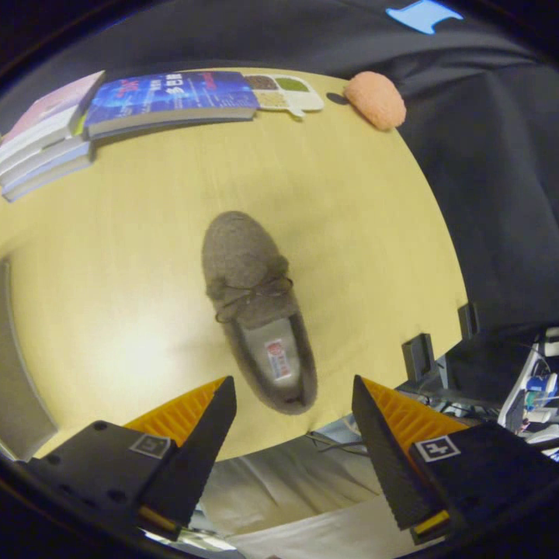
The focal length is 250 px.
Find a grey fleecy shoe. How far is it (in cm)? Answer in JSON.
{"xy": [246, 266], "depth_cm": 21.9}
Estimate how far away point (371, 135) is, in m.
0.427
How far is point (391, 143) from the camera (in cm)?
45.0
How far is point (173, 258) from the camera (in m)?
0.255
